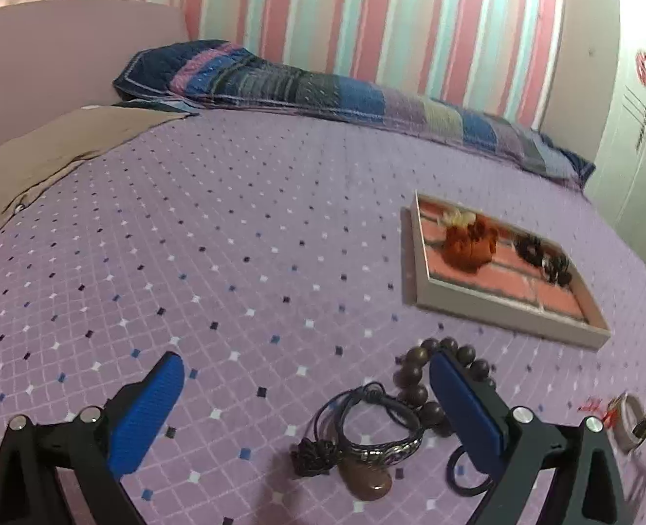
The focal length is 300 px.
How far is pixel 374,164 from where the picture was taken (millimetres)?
Maybe 647 millimetres.
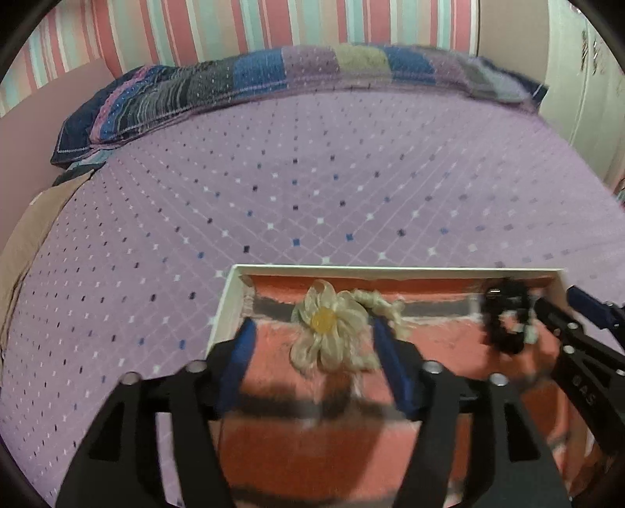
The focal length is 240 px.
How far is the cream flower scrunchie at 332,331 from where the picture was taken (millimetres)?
Maybe 157 millimetres.
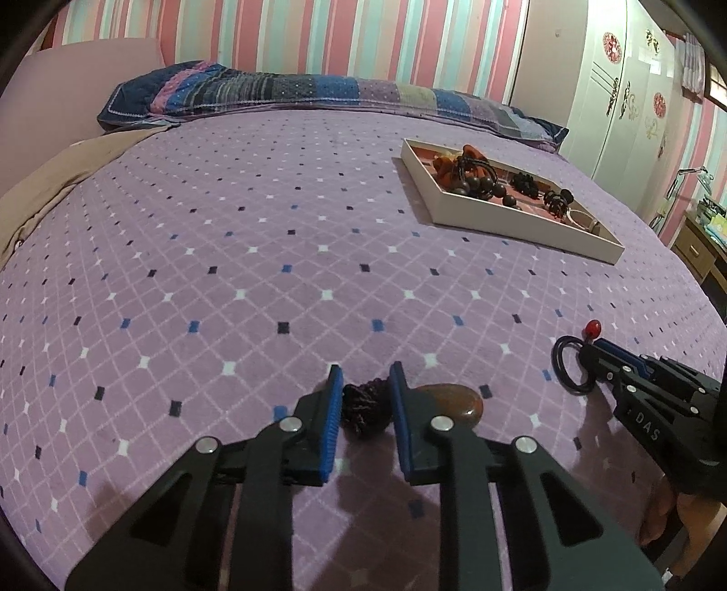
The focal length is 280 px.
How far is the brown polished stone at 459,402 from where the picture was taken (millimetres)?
Maybe 119 millimetres.
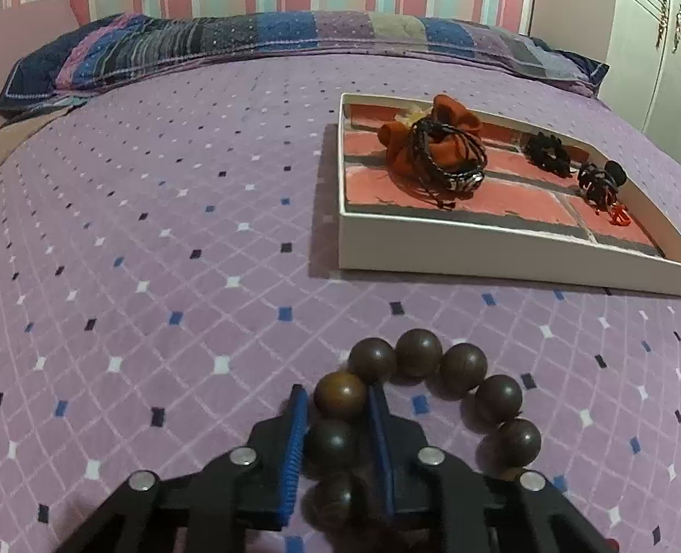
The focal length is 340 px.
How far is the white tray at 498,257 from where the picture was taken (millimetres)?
Maybe 164 millimetres.
